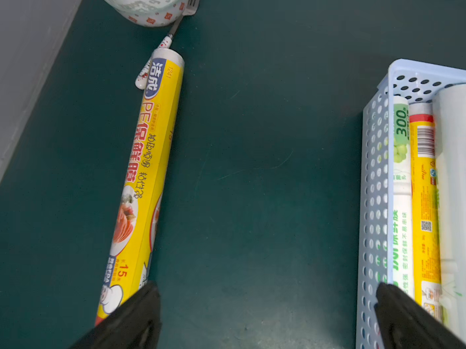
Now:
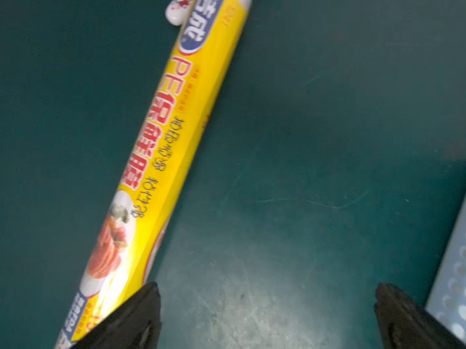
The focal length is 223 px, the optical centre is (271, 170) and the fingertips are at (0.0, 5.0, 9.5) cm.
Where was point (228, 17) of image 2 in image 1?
[169, 73]
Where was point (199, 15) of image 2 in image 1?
[152, 77]
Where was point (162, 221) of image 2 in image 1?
[155, 199]
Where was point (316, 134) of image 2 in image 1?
[248, 125]
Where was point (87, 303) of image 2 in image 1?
[116, 260]
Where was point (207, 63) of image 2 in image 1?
[163, 100]
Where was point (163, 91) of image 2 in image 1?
[140, 122]
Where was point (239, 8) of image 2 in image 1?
[175, 67]
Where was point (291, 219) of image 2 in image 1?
[245, 184]
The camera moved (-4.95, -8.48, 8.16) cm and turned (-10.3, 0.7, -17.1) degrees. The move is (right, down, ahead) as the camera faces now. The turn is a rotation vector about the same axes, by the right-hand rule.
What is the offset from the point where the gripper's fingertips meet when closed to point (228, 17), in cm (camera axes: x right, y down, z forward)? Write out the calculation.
In image 1: (169, 73)
Lens distortion: small
With the camera's turn undone = (169, 73) rotated by (10.3, -0.7, 17.1) degrees = (197, -10)
Shift in x = 197 - 228 = -31 px
Pixels from centre = 197 - 271 = -74 px
Depth = (focal length · move right - pixels from centre · move ahead) / shift = (223 · (-4.95) - (-74) · 8.16) / (-31) = (-1103.85 - (-603.84)) / (-31) = -500.01 / (-31) = 16.1 cm
Right of the camera ≈ -3.1 cm
Down from the camera ≈ -10.4 cm
Offset = (right, down, depth) - fingertips = (-3.1, -10.4, 16.1) - (0.0, 5.0, 9.5) = (-3.1, -15.4, 6.6) cm
Between the fingers? no
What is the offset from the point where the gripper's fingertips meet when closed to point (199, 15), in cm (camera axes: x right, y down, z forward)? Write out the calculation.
In image 1: (152, 77)
Lens distortion: small
With the camera's turn undone = (152, 77) rotated by (10.3, -0.7, 17.1) degrees = (178, -12)
Shift in y = -12 - 15 = -27 px
Pixels from centre = -12 - 170 = -182 px
Depth = (focal length · move down - pixels from centre · move ahead) / shift = (223 · (-8.48) - (-182) · 8.16) / (-27) = (-1891.04 - (-1485.12)) / (-27) = -405.92 / (-27) = 15.0 cm
Right of the camera ≈ -4.9 cm
Down from the camera ≈ -9.7 cm
Offset = (right, down, depth) - fingertips = (-4.9, -9.7, 15.0) - (0.0, 5.0, 9.5) = (-4.9, -14.7, 5.5) cm
Between the fingers? no
